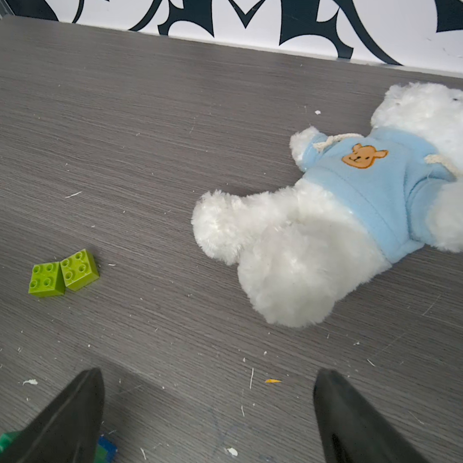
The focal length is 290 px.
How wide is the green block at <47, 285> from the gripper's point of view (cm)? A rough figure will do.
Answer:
4 centimeters
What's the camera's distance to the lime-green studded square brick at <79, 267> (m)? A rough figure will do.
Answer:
0.32 meters
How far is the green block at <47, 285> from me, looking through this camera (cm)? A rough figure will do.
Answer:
32 centimeters
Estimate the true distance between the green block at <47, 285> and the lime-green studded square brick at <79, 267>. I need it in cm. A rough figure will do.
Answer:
4 centimeters
